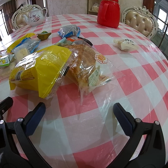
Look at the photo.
Input: Along the viewing direction, how far away is the small pale wrapped snack at (126,44)?
Output: roughly 17.5 cm
Input: What's farther from the viewpoint: the point at (136,113) or the point at (125,126)?
Output: the point at (136,113)
Input: how far away is the large yellow packet at (39,69) from the camera in this shot
Output: roughly 6.8 cm
Input: Of the point at (124,21) and the point at (113,137), which has the smaller depth?
Output: the point at (113,137)
Input: Give the depth of the point at (78,125) relative to the camera.
Output: roughly 9.9 cm
